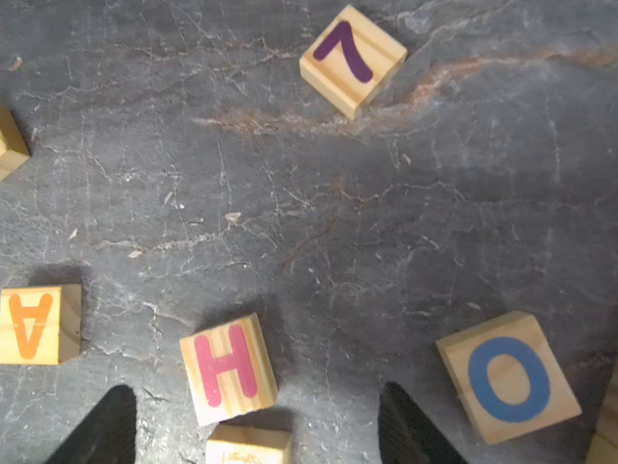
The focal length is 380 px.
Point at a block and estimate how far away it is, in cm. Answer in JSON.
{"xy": [510, 382], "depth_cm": 12.2}
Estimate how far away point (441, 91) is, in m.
0.15
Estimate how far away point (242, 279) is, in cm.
16.0
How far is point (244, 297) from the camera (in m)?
0.16
